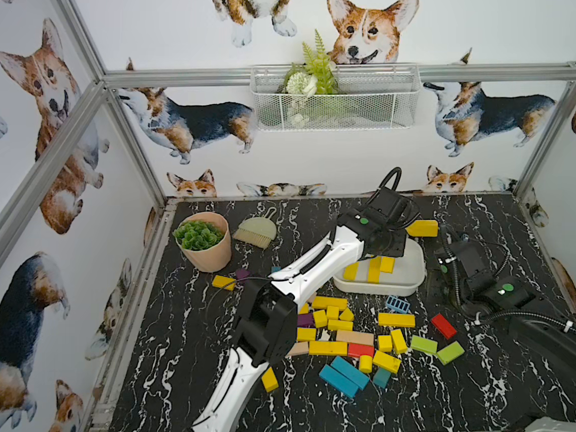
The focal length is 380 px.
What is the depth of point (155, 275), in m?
1.067
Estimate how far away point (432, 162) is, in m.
1.202
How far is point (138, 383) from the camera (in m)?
0.870
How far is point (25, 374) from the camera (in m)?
0.686
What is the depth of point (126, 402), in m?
0.844
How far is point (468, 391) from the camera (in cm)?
85.2
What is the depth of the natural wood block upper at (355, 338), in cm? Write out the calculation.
Edge pixels: (336, 335), (374, 340)
True span: about 9.2 cm
Span in the image = sqrt((374 - 336)^2 + (340 - 335)^2) = 38 px
Depth = focal length * true span / span in the image = 380 * 9.2 / 38 = 92.0 cm
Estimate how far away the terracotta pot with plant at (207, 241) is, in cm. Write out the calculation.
Edge pixels: (185, 256), (229, 226)
True span: about 13.3 cm
Span in the image = sqrt((229 - 185)^2 + (256 - 226)^2) = 53 px
Depth = focal length * true span / span in the image = 380 * 13.3 / 53 = 95.4 cm
